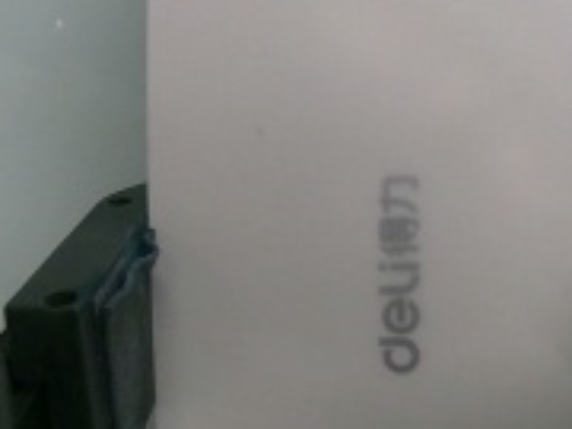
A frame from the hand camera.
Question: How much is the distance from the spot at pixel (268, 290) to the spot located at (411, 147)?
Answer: 1.0 inches.

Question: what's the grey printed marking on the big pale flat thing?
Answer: a deli brand logo

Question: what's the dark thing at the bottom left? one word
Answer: gripper

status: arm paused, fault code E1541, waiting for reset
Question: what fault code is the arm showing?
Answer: E1541

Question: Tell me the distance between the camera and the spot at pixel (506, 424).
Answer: 3.3 inches.

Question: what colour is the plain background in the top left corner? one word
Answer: grey

